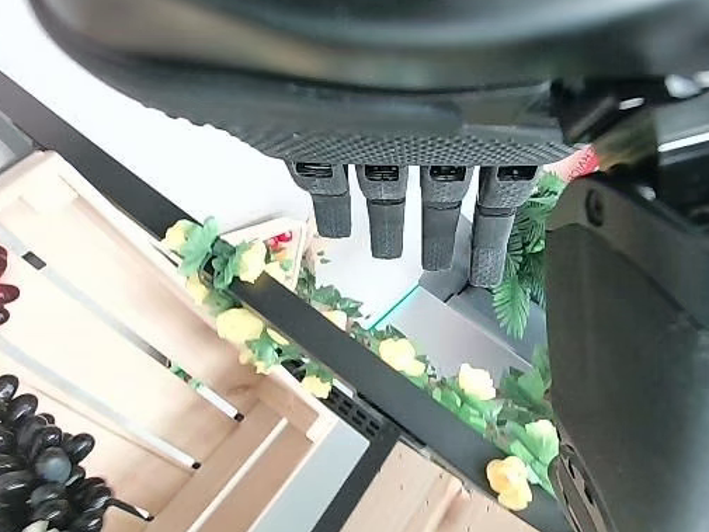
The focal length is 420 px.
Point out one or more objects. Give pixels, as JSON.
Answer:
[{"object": "black grapes", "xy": [18, 503]}]

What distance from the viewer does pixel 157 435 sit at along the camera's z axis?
55.3cm

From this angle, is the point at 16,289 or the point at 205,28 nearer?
the point at 205,28

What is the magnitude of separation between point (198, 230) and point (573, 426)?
35.5 cm

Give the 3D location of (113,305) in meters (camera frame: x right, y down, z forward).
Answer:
(-0.246, 0.042, 0.473)

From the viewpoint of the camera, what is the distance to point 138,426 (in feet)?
1.745

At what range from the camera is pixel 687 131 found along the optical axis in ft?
0.165

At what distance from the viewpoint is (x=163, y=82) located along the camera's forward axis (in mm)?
59

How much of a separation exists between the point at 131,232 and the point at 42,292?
12.6 cm

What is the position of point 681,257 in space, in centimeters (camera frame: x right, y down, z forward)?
(4.0, -0.1, 4.9)

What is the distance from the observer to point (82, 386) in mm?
481

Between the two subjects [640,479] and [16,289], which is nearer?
[640,479]

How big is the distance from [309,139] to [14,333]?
0.468 metres

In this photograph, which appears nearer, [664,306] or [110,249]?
[664,306]

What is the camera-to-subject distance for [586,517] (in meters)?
0.088

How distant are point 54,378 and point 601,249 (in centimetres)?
53.1

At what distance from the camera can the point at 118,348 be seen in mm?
499

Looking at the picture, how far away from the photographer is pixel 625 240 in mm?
57
